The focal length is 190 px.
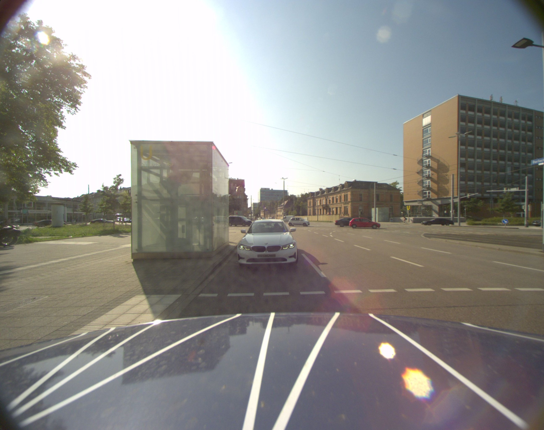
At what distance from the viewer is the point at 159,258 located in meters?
6.62

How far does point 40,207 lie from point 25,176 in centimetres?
4759

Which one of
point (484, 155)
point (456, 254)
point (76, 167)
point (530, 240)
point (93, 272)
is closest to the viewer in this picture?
point (93, 272)

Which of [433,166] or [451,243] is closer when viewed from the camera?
[451,243]

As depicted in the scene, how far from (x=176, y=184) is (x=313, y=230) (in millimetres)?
17429

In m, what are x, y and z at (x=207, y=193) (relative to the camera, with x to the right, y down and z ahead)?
(-2.30, -0.84, 6.71)

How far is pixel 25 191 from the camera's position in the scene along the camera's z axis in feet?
65.9

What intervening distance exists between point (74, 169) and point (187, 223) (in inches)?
1026

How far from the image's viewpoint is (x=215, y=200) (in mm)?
7298

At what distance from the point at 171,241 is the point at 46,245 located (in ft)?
31.7

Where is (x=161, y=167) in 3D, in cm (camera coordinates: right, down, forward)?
(-388, -173, 665)

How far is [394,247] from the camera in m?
9.95

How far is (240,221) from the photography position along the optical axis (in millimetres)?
33632

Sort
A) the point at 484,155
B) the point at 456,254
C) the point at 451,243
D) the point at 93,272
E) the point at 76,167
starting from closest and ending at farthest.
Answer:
1. the point at 93,272
2. the point at 456,254
3. the point at 451,243
4. the point at 76,167
5. the point at 484,155

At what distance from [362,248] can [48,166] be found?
3269 cm

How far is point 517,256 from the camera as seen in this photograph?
7.88 metres

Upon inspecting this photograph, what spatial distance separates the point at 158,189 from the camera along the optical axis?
663 cm

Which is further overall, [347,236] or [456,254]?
[347,236]

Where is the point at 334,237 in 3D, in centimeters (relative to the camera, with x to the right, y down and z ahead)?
(458, 155, 1436)

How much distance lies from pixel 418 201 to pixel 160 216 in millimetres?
80876

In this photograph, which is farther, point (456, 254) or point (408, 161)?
point (408, 161)

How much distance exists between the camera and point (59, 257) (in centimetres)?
782

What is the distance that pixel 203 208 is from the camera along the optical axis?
22.0 ft
